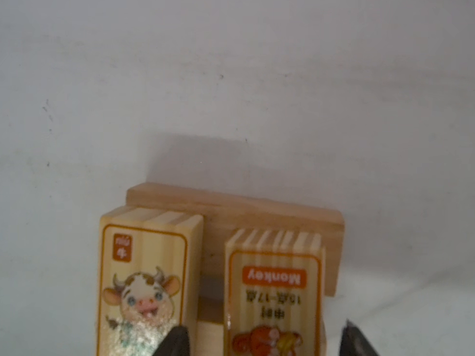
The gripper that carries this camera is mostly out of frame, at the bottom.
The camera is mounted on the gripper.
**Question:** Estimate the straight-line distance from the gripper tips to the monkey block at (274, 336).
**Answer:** approx. 5 mm

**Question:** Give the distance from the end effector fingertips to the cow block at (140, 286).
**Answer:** approx. 39 mm

